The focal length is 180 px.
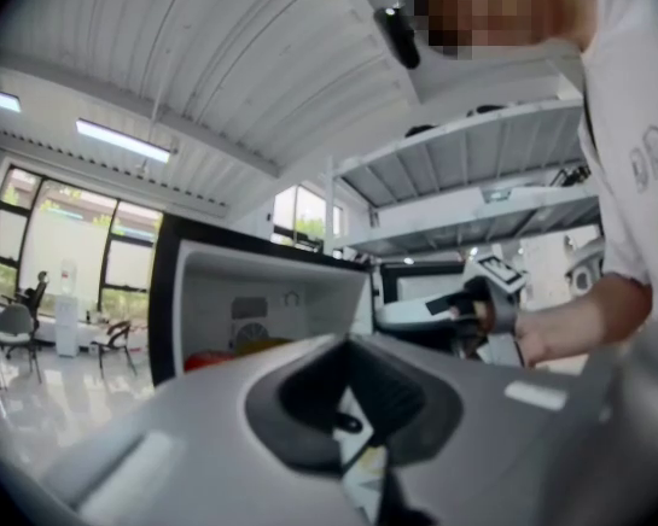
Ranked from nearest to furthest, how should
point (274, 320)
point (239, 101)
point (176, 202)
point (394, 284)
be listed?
point (394, 284)
point (274, 320)
point (239, 101)
point (176, 202)

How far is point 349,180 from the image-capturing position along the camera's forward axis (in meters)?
1.035

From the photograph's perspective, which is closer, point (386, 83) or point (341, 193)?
point (386, 83)

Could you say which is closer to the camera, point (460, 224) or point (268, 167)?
point (460, 224)

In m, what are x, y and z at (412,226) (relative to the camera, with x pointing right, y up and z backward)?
(0.317, 0.137, -0.640)

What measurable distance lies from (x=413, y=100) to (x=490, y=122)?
0.942 meters

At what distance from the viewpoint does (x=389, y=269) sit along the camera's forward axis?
393mm

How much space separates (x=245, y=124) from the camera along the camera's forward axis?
153.3cm

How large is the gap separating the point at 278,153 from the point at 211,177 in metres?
1.251

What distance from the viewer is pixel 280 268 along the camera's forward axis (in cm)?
25.7

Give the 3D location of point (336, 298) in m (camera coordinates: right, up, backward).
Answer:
(0.018, -0.090, -0.456)

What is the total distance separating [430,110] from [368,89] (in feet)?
1.853

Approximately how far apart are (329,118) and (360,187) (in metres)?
1.050

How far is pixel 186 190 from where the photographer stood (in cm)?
265.5

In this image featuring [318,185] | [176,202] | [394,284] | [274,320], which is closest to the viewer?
[394,284]

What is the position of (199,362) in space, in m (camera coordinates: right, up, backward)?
(-0.148, -0.116, -0.177)

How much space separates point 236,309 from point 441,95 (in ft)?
6.420

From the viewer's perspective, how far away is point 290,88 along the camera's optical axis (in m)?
1.161

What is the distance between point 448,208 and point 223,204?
4.387 meters

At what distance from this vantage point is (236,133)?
5.380ft

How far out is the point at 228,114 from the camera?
1.361 m

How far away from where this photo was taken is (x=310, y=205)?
499.9 centimetres

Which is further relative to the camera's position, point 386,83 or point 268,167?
point 268,167
